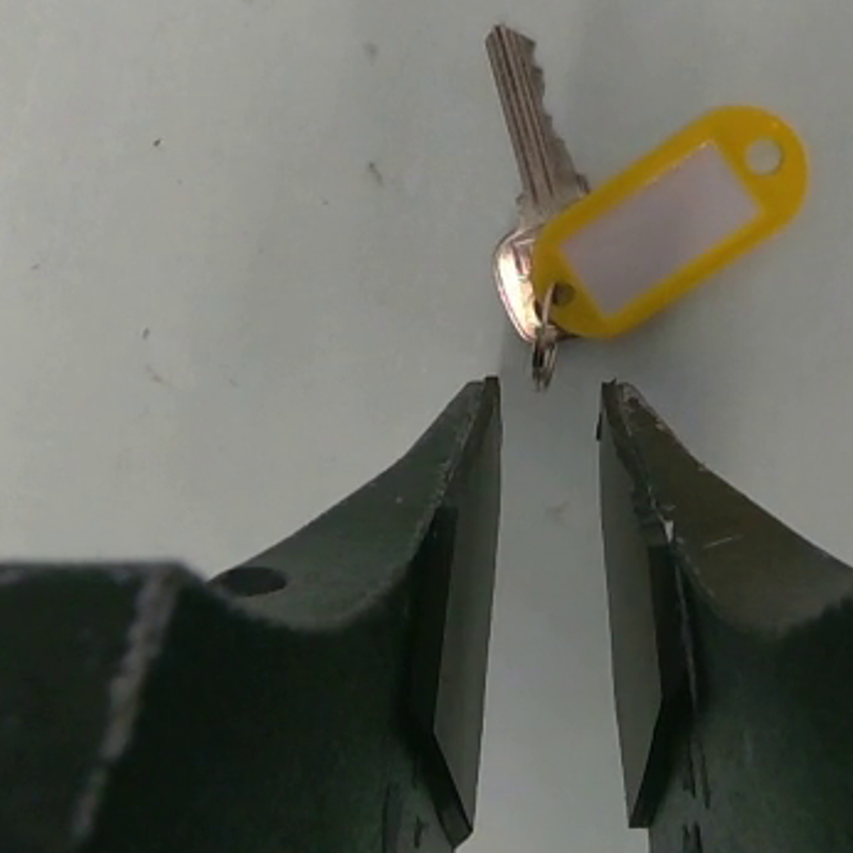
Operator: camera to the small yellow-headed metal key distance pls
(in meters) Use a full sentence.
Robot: The distance between the lens and the small yellow-headed metal key is 0.158 m.
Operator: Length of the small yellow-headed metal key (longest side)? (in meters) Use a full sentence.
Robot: At its longest, the small yellow-headed metal key measures roughly 0.049 m.
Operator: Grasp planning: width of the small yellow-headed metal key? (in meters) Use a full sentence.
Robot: A gripper closing on the small yellow-headed metal key needs an opening of about 0.022 m.
